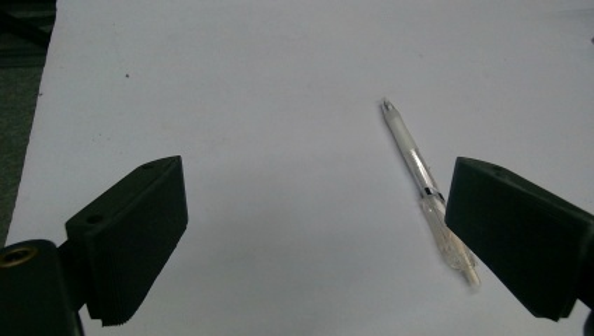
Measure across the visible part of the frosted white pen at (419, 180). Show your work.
Actual size ≈ 14.6 cm
Opposite edges: (381, 104), (472, 286)
Apparent size = √((472 - 381)² + (286 - 104)²) = 203 px
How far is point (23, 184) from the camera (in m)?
0.18
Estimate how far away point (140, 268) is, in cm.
7.2
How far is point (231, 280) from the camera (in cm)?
17.2
